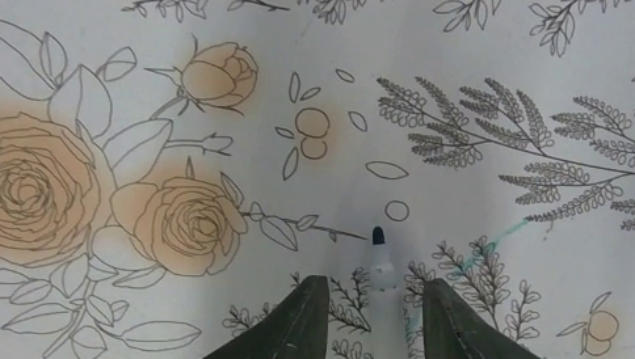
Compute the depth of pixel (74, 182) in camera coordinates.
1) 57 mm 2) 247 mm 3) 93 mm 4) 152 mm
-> 4
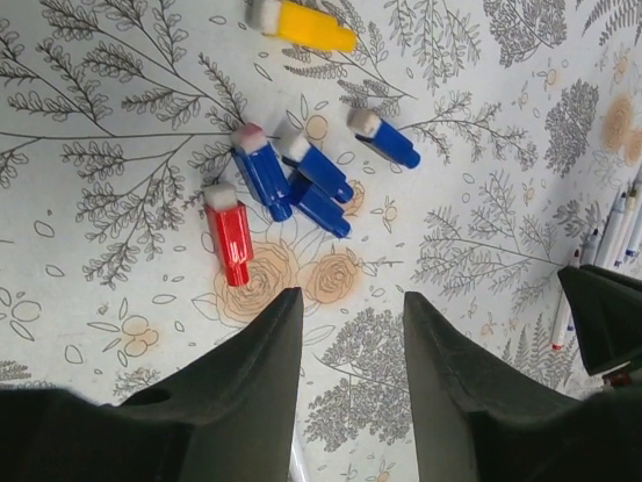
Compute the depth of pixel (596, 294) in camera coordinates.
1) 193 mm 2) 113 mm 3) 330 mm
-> 3
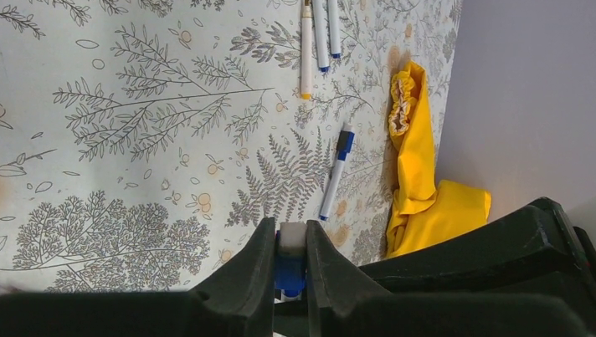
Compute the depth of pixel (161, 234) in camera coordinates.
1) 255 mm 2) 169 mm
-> 1
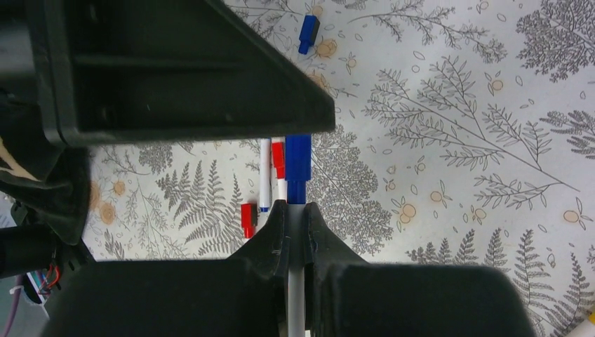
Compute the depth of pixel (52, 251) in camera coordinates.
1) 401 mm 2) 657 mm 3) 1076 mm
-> 1
